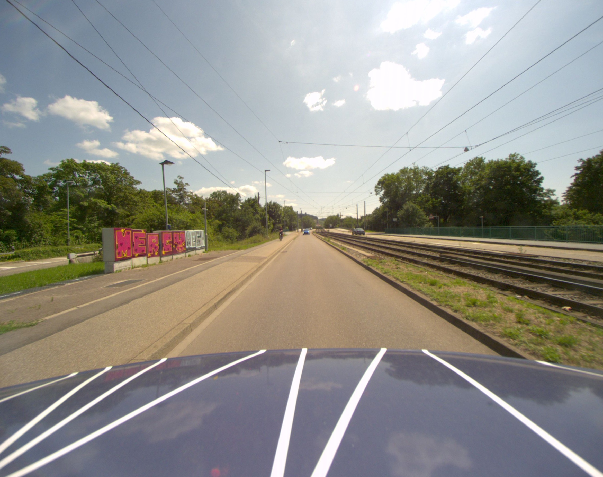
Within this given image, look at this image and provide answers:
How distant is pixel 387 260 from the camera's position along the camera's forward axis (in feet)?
37.4

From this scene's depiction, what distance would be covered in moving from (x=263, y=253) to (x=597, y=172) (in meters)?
60.9

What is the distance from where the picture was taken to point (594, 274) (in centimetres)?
736

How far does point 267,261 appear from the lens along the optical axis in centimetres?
1144

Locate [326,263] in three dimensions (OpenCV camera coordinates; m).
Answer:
(1.18, 1.17, 10.95)

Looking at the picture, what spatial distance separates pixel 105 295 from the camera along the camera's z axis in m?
5.63

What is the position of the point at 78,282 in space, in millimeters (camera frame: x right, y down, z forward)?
(-6780, 1322, 7263)

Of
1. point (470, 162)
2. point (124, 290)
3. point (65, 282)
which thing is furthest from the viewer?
point (470, 162)

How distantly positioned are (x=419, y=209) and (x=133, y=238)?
52994 mm

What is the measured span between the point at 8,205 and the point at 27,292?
24.7 meters

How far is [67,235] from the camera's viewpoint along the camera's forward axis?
92.7ft

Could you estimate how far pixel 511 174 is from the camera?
42157 mm

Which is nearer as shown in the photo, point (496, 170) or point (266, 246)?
point (266, 246)

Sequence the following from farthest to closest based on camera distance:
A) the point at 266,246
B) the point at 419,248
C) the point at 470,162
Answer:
the point at 470,162
the point at 266,246
the point at 419,248

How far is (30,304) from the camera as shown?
519 centimetres

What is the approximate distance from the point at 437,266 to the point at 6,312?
41.4ft

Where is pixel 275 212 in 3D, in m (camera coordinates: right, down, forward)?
(-4.44, -4.53, 40.14)

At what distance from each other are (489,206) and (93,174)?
226 feet

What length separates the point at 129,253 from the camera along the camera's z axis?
27.7 feet

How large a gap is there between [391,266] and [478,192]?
53.7m

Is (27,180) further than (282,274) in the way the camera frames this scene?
Yes

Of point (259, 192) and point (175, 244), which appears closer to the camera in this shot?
point (175, 244)

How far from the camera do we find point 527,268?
8.19m
